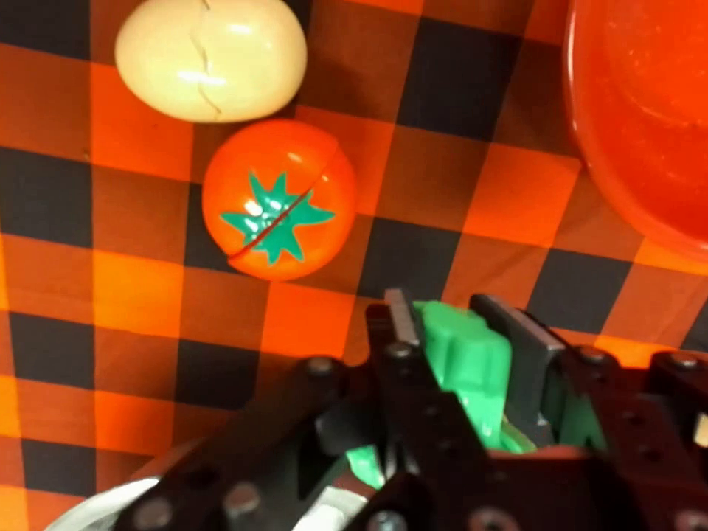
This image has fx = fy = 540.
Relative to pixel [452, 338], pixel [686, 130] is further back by 8 centimeters.
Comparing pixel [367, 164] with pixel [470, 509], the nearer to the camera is pixel [470, 509].
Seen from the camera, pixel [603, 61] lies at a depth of 21 centimeters.
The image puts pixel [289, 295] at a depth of 26 centimeters.
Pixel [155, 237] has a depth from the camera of 24 centimeters.
